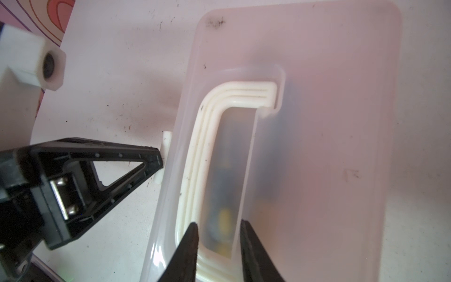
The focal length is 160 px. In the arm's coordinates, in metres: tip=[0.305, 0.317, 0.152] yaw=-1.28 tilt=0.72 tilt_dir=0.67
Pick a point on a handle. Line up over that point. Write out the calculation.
Handle: at (209, 117)
Going straight down, the gripper lands at: (224, 220)
Offset right in the picture ≈ -0.006 m
Offset up in the picture ≈ 0.070 m
Picture right, in the arm's axes = (cos(yaw), sin(yaw)) = (cos(-1.28), sin(-1.28)) = (0.287, -0.958)
Picture up, in the arm's axes = (-sin(yaw), cos(yaw)) = (0.958, 0.287)
Move = offset right × picture right + offset up × picture up = -0.006 × (0.287, -0.958) + 0.070 × (0.958, 0.287) = (0.065, 0.026) m
Target = tip + move = (0.305, 0.317) + (0.065, 0.026) = (0.370, 0.343) m
Length of the move = √(0.065² + 0.026²) = 0.070 m
Lined up to begin with (within 0.02 m)? 0.070 ≥ 0.02, so no
